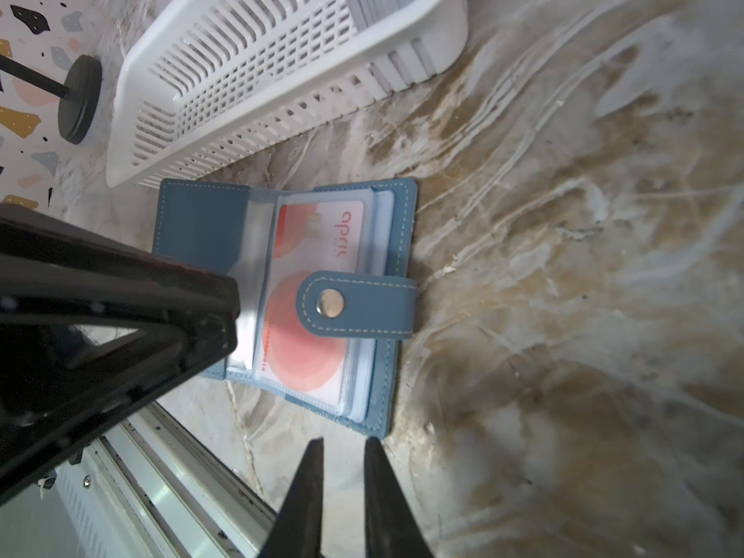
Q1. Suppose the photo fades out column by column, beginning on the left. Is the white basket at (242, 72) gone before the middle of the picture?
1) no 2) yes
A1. 2)

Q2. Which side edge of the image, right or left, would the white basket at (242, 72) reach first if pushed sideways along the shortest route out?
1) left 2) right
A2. 1)

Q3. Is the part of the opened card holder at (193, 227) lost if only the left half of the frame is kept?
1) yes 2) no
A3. 2)

